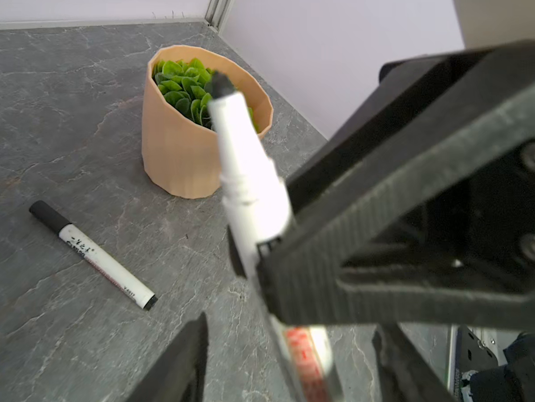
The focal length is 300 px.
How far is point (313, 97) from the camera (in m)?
0.684
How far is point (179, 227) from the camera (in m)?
0.338
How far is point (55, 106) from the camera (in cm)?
35.2
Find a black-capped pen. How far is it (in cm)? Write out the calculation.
Location: (92, 257)
Edge pixels: (33, 203), (153, 305)
Span in the image = sqrt((153 - 33)^2 + (305 - 203)^2) = 157 px
Real span: about 13.7 cm
Depth = focal length * real span / span in the image = 300 * 13.7 / 157 = 26.2 cm
